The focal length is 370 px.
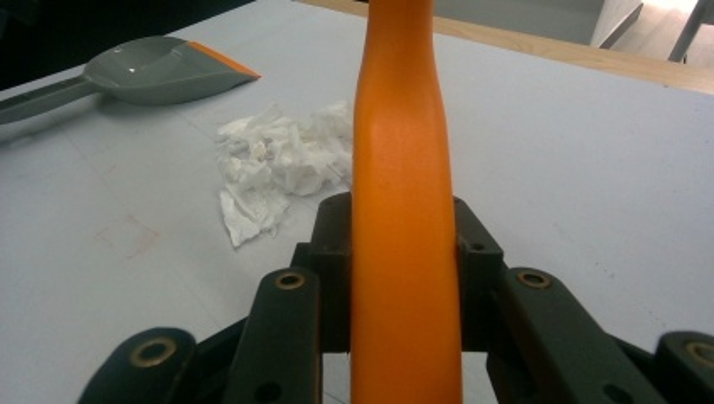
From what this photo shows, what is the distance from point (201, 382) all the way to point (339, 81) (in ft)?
1.19

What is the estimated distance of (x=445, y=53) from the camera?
41.2cm

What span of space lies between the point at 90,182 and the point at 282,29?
12.85 inches

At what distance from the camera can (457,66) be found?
1.267 ft

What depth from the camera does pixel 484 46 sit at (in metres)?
0.41

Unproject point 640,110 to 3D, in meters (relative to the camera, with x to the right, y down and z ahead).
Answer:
(0.237, -0.076, 0.303)

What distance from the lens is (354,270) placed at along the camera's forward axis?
0.08 m

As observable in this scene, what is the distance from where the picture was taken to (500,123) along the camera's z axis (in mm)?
308

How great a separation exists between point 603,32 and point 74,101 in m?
1.88

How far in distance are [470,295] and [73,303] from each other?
24.4cm

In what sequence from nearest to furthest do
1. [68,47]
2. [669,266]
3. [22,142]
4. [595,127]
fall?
[669,266] < [595,127] < [22,142] < [68,47]

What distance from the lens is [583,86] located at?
0.34 metres

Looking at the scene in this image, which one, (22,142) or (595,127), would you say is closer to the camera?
(595,127)

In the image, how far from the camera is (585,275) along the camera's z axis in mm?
202

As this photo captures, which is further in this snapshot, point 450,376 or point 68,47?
point 68,47

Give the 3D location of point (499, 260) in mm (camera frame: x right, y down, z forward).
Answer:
(29, 12, 74)

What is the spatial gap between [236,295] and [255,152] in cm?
11.7

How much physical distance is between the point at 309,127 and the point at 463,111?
148 millimetres

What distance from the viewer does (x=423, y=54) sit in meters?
0.09

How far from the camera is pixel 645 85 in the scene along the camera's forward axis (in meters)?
0.33

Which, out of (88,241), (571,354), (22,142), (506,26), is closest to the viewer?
(571,354)

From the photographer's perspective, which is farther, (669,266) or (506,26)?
(506,26)

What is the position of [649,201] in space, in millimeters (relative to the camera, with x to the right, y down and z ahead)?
(189, 0, 235)
